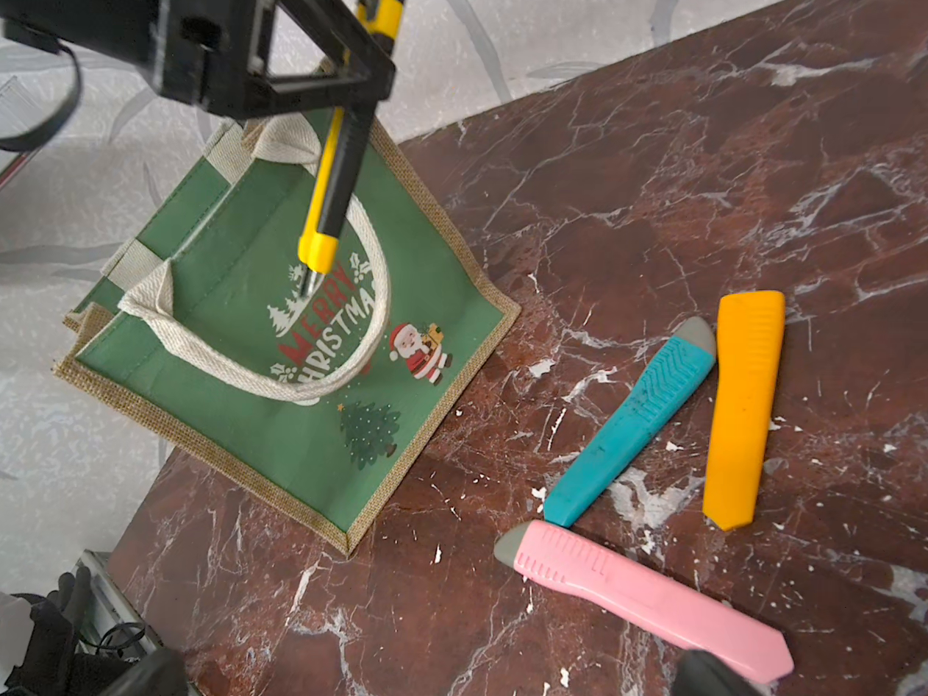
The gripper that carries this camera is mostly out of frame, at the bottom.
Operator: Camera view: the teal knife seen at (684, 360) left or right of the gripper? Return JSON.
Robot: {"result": "right"}
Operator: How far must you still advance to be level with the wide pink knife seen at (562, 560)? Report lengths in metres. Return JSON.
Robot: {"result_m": 0.161}
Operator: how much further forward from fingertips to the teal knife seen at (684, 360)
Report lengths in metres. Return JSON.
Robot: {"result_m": 0.226}
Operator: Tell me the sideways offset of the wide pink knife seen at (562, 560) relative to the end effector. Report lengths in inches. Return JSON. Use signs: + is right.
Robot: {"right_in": 3.2}
